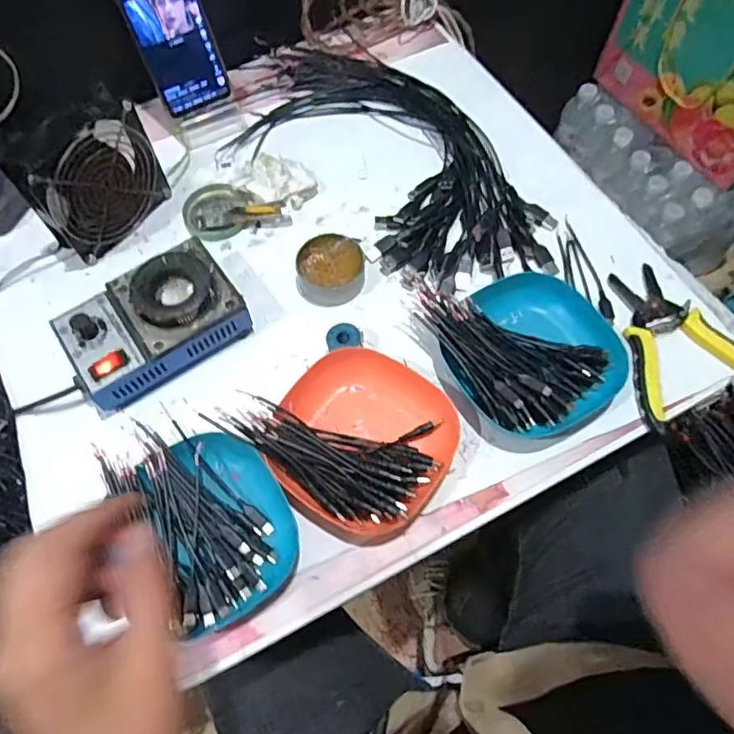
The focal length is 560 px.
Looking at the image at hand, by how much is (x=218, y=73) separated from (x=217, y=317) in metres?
0.30

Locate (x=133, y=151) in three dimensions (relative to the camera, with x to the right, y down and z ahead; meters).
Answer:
(-0.221, -0.204, 0.534)

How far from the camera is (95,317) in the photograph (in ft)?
1.57

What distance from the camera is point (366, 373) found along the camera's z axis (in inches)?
18.80

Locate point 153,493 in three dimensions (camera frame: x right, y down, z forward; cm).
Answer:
(-16.6, 9.9, 42.7)

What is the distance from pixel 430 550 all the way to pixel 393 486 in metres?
0.06

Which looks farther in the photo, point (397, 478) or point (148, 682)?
point (397, 478)

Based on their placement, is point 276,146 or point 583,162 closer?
point 276,146

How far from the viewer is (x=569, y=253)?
54.9 centimetres

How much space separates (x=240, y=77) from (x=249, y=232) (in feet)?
0.72

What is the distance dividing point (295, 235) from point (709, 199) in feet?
2.42

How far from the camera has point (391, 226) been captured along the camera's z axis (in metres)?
0.56

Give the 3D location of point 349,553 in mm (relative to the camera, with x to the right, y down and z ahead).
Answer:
(-14, 148, 437)

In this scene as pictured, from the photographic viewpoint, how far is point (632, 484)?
0.54 meters

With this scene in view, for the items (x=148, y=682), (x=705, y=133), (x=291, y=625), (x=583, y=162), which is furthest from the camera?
(x=583, y=162)

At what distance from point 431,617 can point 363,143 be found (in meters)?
0.61

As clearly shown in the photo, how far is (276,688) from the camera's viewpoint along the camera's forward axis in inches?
19.05

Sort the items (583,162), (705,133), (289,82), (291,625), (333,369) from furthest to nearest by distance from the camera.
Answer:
(583,162), (705,133), (289,82), (333,369), (291,625)

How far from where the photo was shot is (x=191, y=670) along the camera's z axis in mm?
380

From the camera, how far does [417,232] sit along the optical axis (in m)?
0.55

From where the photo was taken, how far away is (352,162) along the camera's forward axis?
60.9 centimetres

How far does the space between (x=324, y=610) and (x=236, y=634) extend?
0.07 meters
